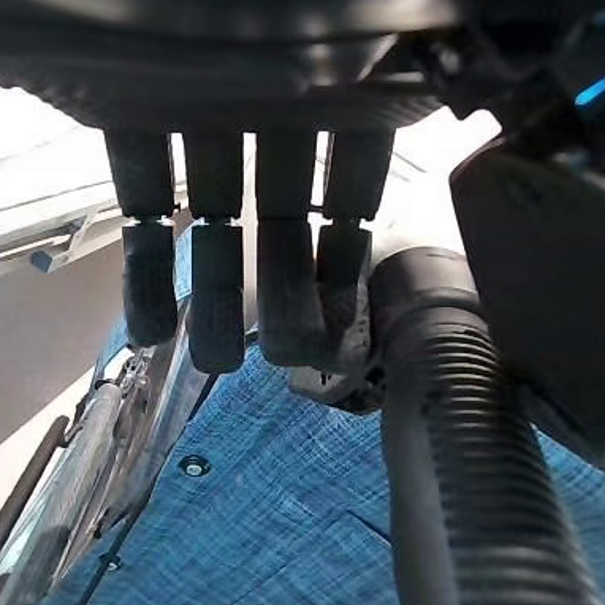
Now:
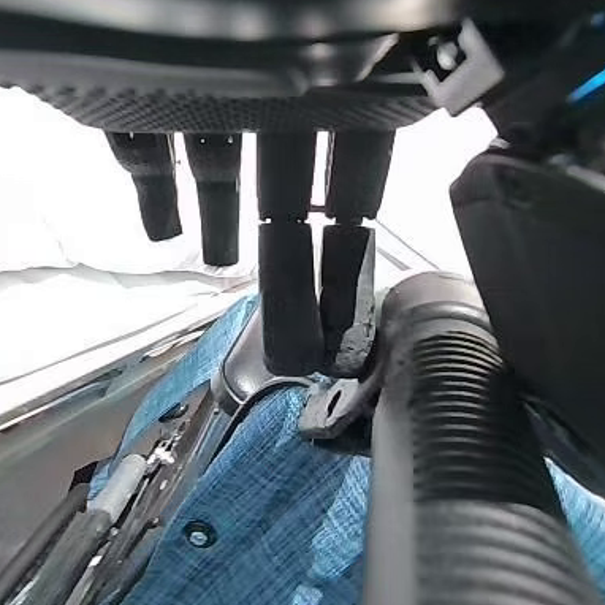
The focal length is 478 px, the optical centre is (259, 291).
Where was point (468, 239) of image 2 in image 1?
on the gripper
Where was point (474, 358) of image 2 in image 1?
on the gripper
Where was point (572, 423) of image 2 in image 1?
on the gripper
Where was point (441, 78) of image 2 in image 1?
on the gripper
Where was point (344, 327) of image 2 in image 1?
moved
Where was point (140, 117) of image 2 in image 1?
on the gripper
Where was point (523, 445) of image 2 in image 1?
on the gripper
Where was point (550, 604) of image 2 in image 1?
on the gripper
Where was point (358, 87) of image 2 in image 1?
on the gripper
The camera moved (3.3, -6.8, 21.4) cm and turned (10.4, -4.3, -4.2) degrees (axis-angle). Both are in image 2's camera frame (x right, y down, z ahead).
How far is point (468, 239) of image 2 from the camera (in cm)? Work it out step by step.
Same point in image 1: it moves with the camera, so can't triangulate
Estimated depth ~ 6.3 cm
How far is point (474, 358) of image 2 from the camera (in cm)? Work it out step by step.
Same point in image 1: it moves with the camera, so can't triangulate
Estimated depth ~ 7.0 cm
